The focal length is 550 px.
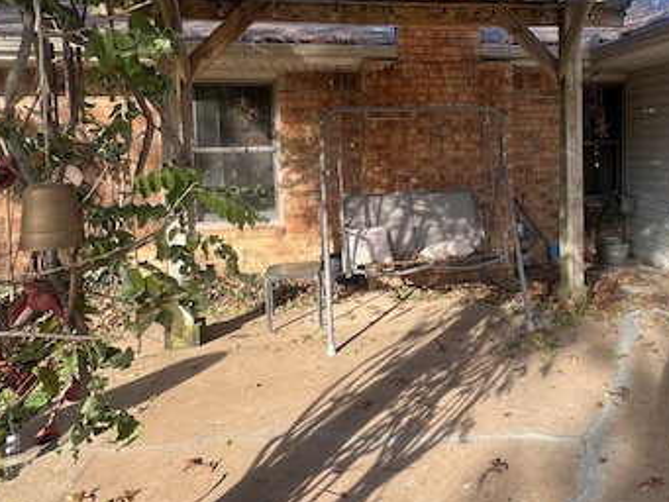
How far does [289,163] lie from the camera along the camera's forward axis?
6.16m

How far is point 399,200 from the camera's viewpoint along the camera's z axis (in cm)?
519

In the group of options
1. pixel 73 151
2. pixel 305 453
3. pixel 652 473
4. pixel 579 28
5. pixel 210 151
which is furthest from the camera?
pixel 210 151

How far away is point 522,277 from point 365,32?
126 inches

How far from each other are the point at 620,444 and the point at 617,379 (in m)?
0.78

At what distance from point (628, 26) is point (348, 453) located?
5.31 m

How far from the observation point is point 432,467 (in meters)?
2.85

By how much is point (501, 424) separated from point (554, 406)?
1.27 ft

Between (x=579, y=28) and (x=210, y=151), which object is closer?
(x=579, y=28)

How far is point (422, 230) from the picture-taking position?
16.8ft

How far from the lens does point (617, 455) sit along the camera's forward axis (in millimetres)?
2728

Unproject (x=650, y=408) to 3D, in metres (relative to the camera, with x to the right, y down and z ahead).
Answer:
(1.87, 0.94, 3.10)

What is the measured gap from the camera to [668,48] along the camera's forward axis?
4.63 m

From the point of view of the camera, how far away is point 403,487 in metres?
2.75

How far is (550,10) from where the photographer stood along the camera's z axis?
4.37 metres

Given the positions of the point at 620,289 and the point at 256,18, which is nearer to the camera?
the point at 256,18

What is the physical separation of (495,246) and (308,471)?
3.77 m

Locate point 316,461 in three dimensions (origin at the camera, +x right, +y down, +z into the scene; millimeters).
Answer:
(-51, 1051, 3065)

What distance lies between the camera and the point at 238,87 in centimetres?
607

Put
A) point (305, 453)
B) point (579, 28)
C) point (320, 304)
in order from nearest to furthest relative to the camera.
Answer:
1. point (305, 453)
2. point (579, 28)
3. point (320, 304)

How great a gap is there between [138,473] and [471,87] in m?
4.64

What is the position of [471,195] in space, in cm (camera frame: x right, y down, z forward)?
(138, -56, 529)

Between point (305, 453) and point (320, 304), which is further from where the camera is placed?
point (320, 304)
